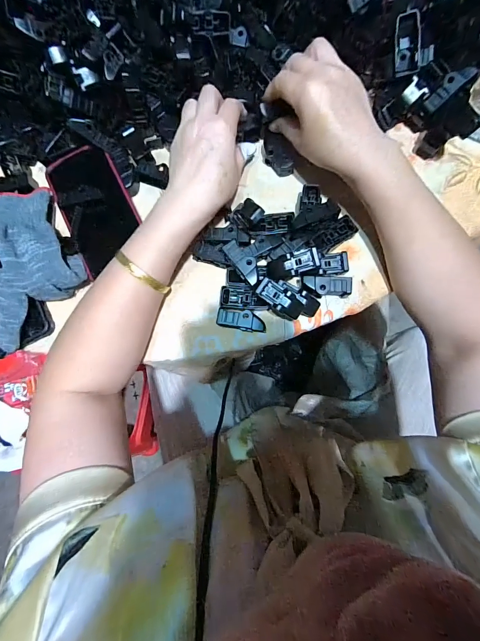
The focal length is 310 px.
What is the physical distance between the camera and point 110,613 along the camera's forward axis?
16.3 cm

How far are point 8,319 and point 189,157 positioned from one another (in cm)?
24.7

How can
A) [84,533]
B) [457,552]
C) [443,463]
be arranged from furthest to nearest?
[443,463]
[457,552]
[84,533]

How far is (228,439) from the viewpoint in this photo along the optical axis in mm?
435

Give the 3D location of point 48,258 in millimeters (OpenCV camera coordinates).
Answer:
(-192, -62, 314)

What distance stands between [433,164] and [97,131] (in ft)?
1.218

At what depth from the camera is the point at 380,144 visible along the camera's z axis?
27.6cm

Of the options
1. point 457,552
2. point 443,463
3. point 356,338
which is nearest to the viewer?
point 457,552

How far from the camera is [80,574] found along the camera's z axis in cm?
17.5

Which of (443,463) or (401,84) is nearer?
(443,463)

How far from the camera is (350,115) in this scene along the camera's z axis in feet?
0.884

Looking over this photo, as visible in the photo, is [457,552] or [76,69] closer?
[457,552]

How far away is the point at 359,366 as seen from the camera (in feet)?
1.937

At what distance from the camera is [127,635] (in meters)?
0.160

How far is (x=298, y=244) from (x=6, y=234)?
30.0cm

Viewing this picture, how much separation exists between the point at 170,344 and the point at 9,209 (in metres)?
0.236

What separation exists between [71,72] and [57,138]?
6.9 centimetres

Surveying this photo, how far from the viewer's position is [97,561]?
18.5cm

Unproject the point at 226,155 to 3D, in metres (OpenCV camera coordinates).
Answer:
(-0.012, -0.148, 0.282)

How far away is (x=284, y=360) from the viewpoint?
0.962m

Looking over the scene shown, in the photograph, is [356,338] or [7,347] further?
[356,338]

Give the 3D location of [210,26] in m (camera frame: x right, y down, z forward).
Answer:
(-0.030, -0.294, 0.313)

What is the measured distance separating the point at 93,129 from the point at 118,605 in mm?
415
